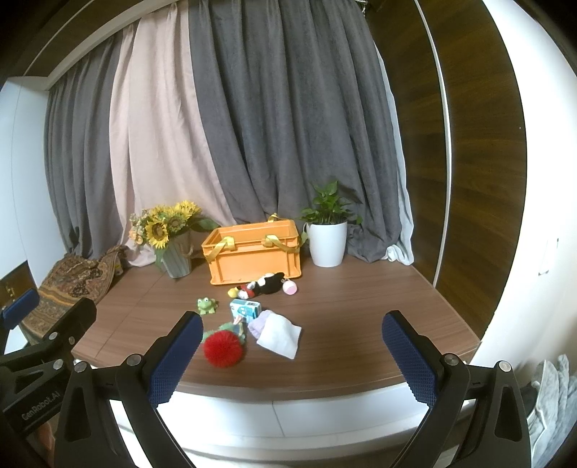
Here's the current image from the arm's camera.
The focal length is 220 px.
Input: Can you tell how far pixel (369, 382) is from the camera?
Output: 330mm
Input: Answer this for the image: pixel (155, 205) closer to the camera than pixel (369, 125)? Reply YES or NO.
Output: NO
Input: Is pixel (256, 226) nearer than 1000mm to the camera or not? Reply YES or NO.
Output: YES
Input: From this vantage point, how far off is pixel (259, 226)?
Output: 793mm
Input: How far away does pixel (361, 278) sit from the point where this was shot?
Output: 658mm
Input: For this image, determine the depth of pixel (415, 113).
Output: 507mm
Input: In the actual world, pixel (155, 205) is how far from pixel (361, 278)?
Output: 814mm
